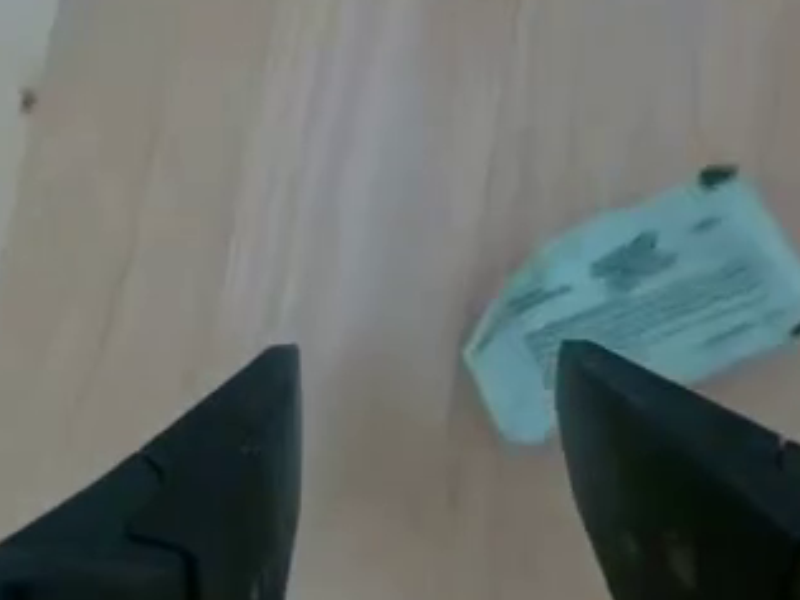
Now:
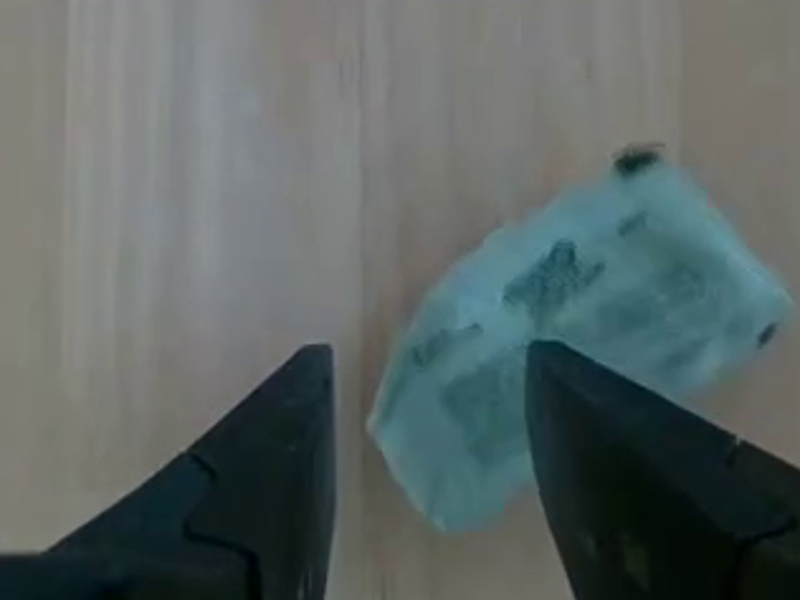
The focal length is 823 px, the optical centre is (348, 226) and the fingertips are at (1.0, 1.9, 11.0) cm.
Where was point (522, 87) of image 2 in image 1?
[632, 99]
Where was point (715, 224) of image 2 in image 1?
[771, 234]
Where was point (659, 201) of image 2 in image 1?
[730, 210]
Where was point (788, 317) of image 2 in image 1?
out of view
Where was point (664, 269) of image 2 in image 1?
[725, 265]
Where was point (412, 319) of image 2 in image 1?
[516, 273]
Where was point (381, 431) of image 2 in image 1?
[475, 359]
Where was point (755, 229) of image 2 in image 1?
out of view
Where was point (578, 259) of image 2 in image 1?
[657, 247]
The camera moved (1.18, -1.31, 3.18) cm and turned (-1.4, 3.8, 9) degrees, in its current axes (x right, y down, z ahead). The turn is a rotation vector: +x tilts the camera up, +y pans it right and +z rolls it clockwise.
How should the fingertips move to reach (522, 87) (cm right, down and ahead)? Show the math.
Match in image 1: (632, 99)
Lens distortion: small
With the camera's turn undone = (632, 99) rotated by (1.4, -3.8, -9) degrees = (549, 43)
Parallax in y = 43 - 87 = -44 px
Pixels from centre = 43 - 226 = -183 px
Depth = (focal length * move down - pixels from centre * move ahead) / parallax = (823 * (-1.31) - (-183) * 3.18) / (-44) = (-1078.13 - (-581.94)) / (-44) = -496.19 / (-44) = 11.3 cm
Right of the camera = (x - centre x) * depth / focal length = (522 - 348) * 11.3 / 823 = 2.4 cm
Down from the camera = (y - centre y) * depth / focal length = (87 - 226) * 11.3 / 823 = -1.9 cm
From the fingertips = (right, down, depth) - fingertips = (2.4, -1.9, 11.3) - (1.0, 1.9, 11.0) = (1.4, -3.8, 0.3) cm
Would closing now pinch that exact spot? no
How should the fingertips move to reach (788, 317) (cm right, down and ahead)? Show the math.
Match in image 1: out of view, so can't triangulate
Estimated depth ≈ 11.6 cm
Right of the camera = (x - centre x) * depth / focal length = (788 - 348) * 11.6 / 823 = 6.2 cm
Down from the camera = (y - centre y) * depth / focal length = (317 - 226) * 11.6 / 823 = 1.3 cm
From the fingertips = (right, down, depth) - fingertips = (6.2, 1.3, 11.6) - (1.0, 1.9, 11.0) = (5.2, -0.6, 0.6) cm
Would closing now pinch that exact spot? no
